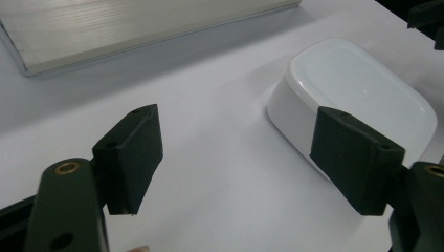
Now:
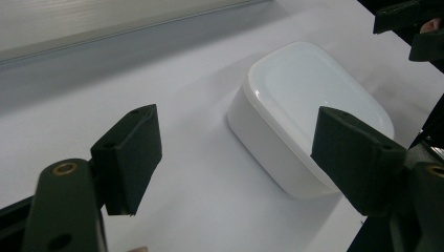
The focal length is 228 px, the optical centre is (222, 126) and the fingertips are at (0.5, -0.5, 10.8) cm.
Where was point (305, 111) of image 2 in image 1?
[346, 100]
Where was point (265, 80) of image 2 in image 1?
[306, 72]
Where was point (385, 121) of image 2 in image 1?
[428, 110]
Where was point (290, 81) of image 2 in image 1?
[329, 72]
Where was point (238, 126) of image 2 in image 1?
[277, 117]
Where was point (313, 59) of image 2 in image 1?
[349, 53]
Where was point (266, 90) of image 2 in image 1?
[308, 80]
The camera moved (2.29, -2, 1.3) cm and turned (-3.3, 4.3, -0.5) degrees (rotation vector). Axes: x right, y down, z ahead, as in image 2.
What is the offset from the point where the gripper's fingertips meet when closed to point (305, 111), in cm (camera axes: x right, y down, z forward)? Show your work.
Match in image 1: (346, 100)
Lens distortion: small
Without the rotation = (346, 100) rotated by (3.3, -4.3, 0.5) degrees = (326, 89)
Shift in y = 89 − 111 = -22 px
Pixels from centre = 89 − 126 = -37 px
Depth = (focal length × move down − pixels from centre × move ahead) / shift = (228 × (-2) − (-37) × 1.3) / (-22) = (-456 − (-48.1)) / (-22) = -407.9 / (-22) = 18.5 cm
Right of the camera = (x − centre x) × depth / focal length = (305 − 222) × 18.5 / 228 = 6.7 cm
Down from the camera = (y − centre y) × depth / focal length = (111 − 126) × 18.5 / 228 = -1.2 cm
Offset = (right, down, depth) − fingertips = (6.7, -1.2, 18.5) − (0.5, -0.5, 10.8) = (6.2, -0.7, 7.7) cm
Is that point where the fingertips would close? no
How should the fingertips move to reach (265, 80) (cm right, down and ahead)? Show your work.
Match in image 1: (306, 72)
Lens distortion: small
Without the rotation = (306, 72) rotated by (3.3, -4.3, 0.5) degrees = (289, 60)
Shift in x = 289 − 265 = 24 px
Pixels from centre = 289 − 222 = 67 px
Depth = (focal length × move right − pixels from centre × move ahead) / shift = (228 × 2.29 − 67 × 1.3) / 24 = (522.12 − 87.1) / 24 = 435.02 / 24 = 18.1 cm
Right of the camera = (x − centre x) × depth / focal length = (265 − 222) × 18.1 / 228 = 3.4 cm
Down from the camera = (y − centre y) × depth / focal length = (80 − 126) × 18.1 / 228 = -3.7 cm
Offset = (right, down, depth) − fingertips = (3.4, -3.7, 18.1) − (0.5, -0.5, 10.8) = (2.9, -3.2, 7.3) cm
Is that point where the fingertips would close? no
